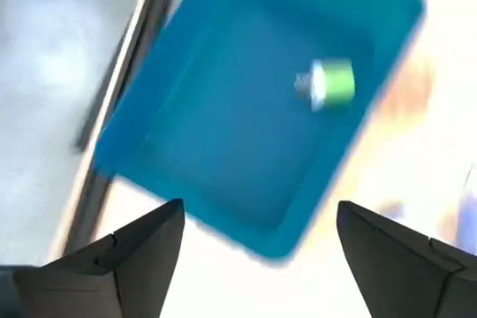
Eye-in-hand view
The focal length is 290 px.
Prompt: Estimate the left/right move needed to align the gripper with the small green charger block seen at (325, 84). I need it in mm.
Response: right 79 mm

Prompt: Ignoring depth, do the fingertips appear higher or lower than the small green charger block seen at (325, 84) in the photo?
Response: lower

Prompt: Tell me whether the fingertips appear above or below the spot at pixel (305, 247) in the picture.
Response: above

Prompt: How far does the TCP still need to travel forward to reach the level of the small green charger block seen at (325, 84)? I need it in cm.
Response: about 18.9 cm

